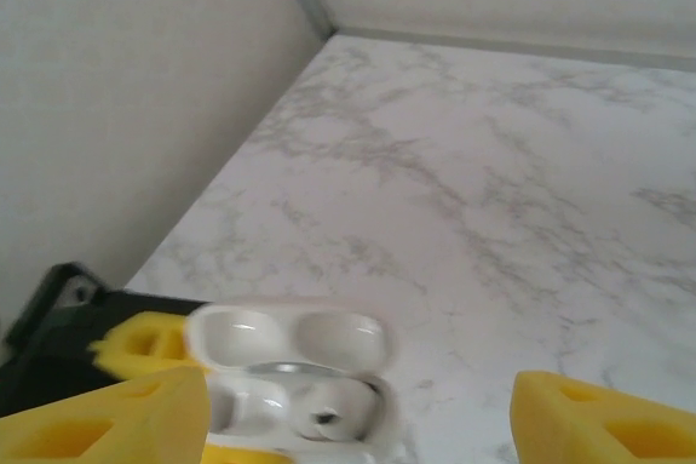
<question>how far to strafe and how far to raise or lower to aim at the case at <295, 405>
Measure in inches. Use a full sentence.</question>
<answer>Before approaching the case at <295, 405>, the arm must first move 0.7 in to the left and 1.3 in down.</answer>
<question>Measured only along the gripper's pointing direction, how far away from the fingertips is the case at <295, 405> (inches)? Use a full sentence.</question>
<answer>The approach depth from the fingertips to the case at <295, 405> is about 1.0 in.</answer>
